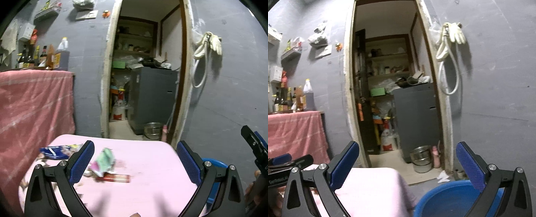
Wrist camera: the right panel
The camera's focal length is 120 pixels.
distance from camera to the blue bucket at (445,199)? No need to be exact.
Approx. 12in

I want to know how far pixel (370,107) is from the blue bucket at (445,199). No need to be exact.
Approx. 58in

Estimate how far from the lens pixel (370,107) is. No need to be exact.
Approx. 63in

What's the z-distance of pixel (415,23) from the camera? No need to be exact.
Approx. 61in

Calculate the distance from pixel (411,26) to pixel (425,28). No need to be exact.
Approx. 48in

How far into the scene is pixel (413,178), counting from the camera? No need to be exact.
Approx. 37in

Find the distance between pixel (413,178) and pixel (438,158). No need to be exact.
Approx. 12in

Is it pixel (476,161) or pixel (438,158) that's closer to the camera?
Pixel (476,161)

